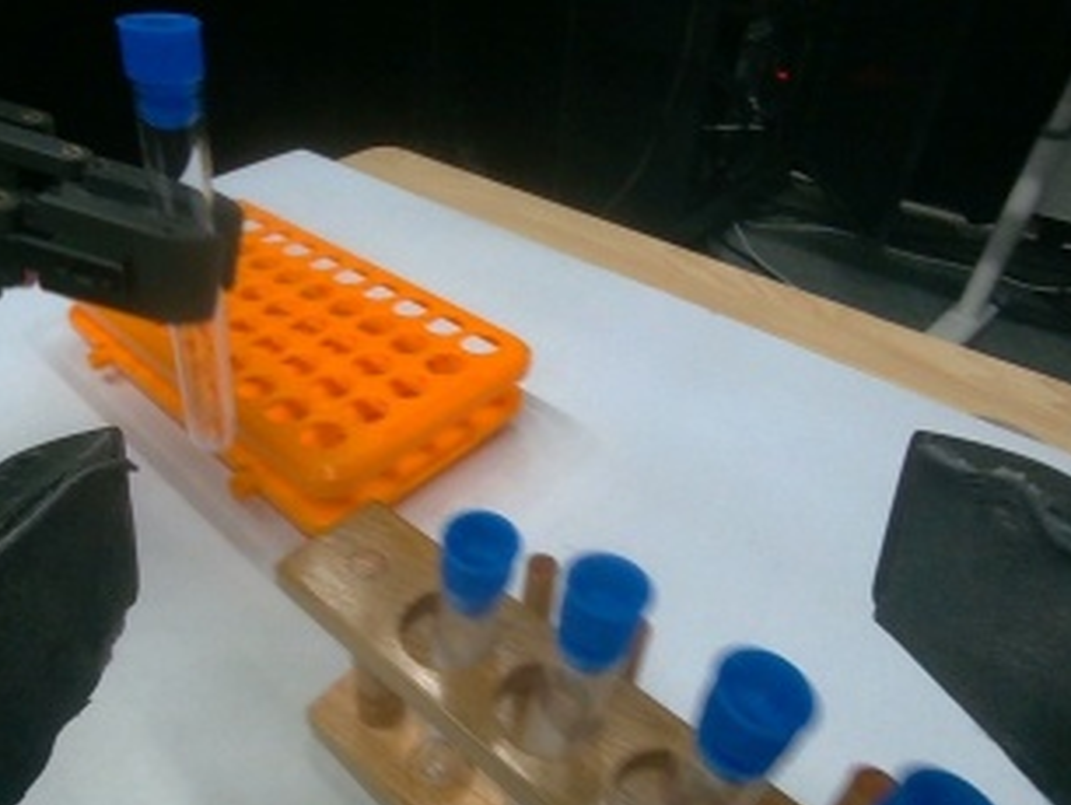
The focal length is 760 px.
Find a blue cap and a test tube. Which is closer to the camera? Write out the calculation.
Blue cap: at (757, 701), depth ~ 12.2 cm
Test tube: at (155, 33), depth ~ 15.2 cm
Compare the depths: 12.2 < 15.2
Closer: blue cap
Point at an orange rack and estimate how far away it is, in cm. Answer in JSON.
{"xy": [379, 372], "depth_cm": 33.5}
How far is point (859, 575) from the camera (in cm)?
29.5
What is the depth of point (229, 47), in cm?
128.4
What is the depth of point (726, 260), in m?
1.802
